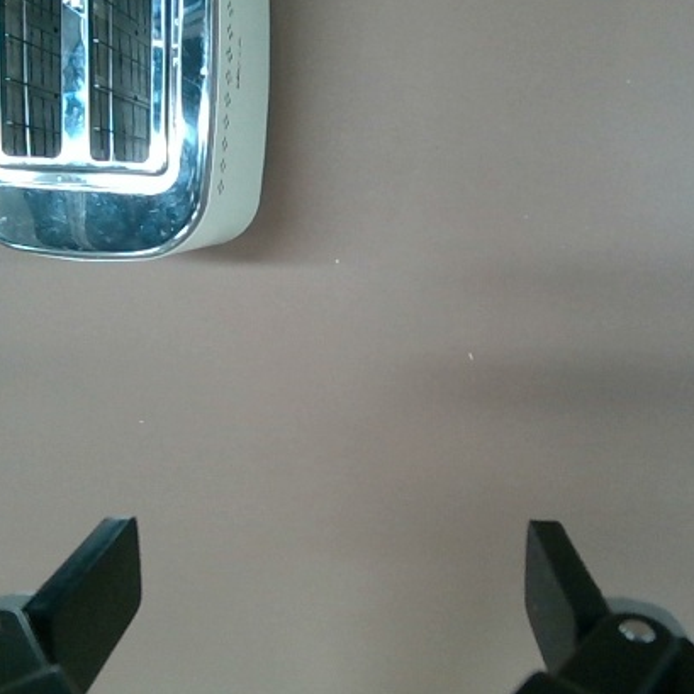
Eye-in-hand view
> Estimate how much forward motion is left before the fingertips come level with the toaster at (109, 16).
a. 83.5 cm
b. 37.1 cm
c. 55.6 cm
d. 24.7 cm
d
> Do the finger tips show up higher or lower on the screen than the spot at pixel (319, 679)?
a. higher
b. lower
a
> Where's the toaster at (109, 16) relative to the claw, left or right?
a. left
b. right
a
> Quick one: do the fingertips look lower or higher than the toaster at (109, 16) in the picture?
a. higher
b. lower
b
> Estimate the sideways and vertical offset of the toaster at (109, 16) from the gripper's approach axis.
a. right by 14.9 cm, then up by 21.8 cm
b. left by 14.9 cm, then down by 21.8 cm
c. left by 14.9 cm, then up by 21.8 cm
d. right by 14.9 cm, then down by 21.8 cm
c
